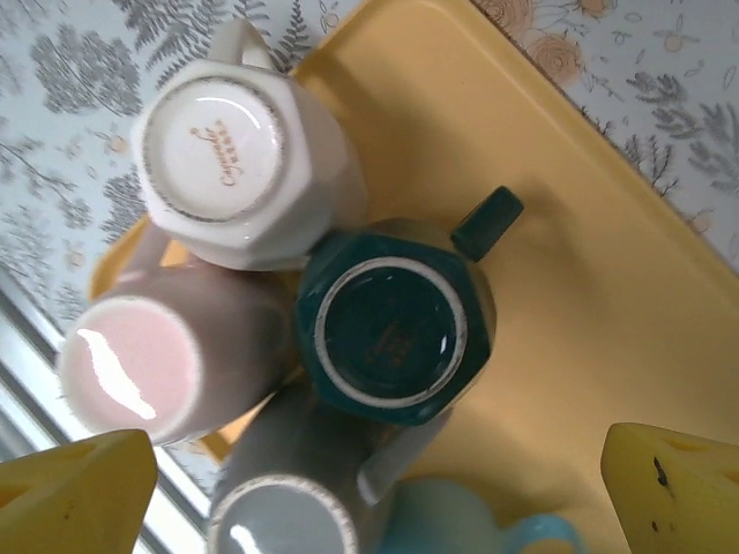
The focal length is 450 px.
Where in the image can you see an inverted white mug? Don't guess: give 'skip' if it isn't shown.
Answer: (x=237, y=150)
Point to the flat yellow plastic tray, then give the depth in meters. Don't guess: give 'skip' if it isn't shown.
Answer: (x=555, y=221), 0.24 m
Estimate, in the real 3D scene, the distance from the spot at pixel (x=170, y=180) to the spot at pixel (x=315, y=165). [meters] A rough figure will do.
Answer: 0.05 m
